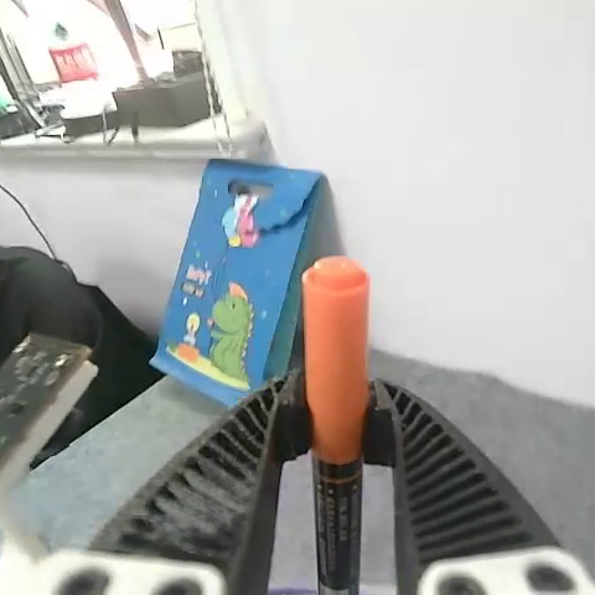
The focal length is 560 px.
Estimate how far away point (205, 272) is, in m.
0.68
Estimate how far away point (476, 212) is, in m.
0.51
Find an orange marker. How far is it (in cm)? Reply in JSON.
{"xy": [332, 439], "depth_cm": 12.1}
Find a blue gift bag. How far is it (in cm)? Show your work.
Position in the image: (231, 319)
Edge pixels: (210, 396), (274, 166)
Size in pixels = sqrt((274 - 210)**2 + (396 - 166)**2) = 239 px
True size ~ 26.8 cm
Depth = focal length * true size / size in pixels = 560 * 26.8 / 239 = 62.8 cm
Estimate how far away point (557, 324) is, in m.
0.51
